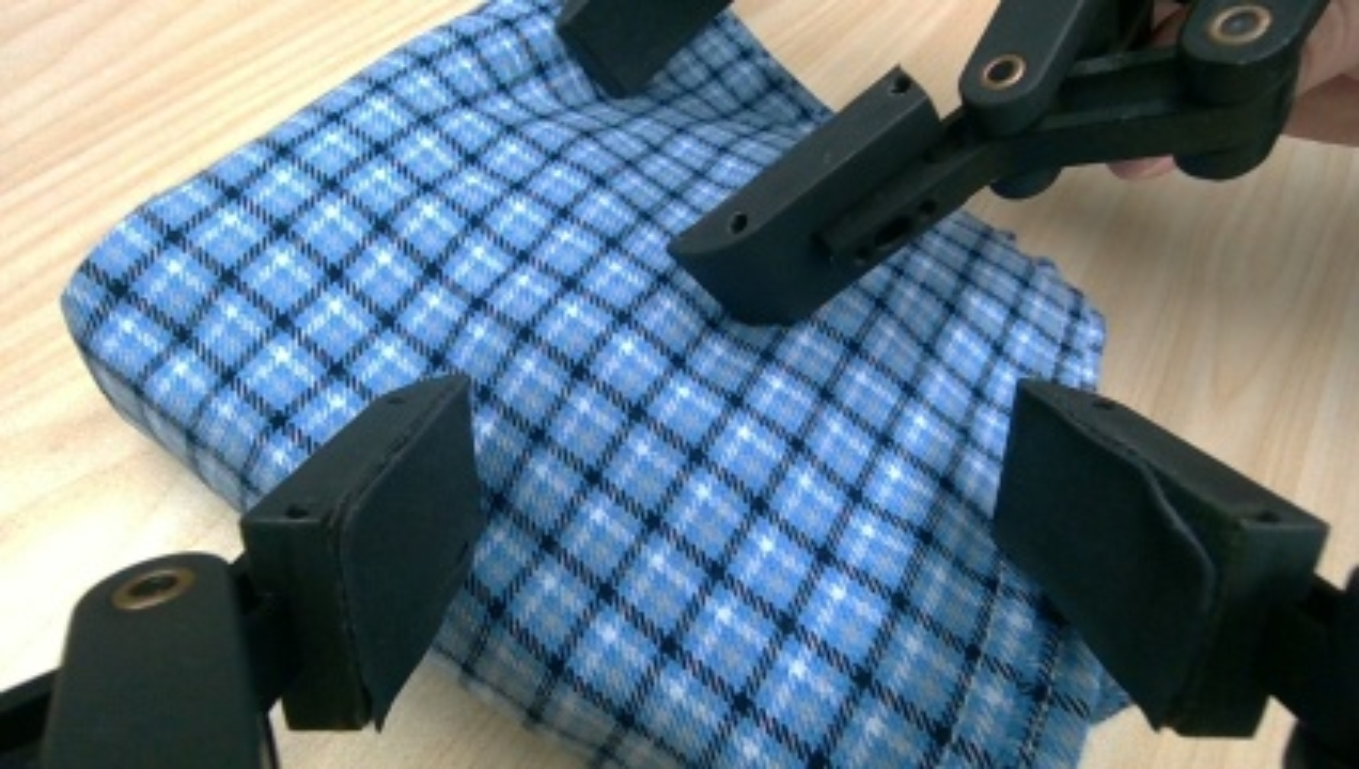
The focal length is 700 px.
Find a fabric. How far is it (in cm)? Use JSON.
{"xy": [742, 603], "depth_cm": 9.1}
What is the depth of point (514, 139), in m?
0.125
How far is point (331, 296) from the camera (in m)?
0.107
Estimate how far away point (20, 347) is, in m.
0.137
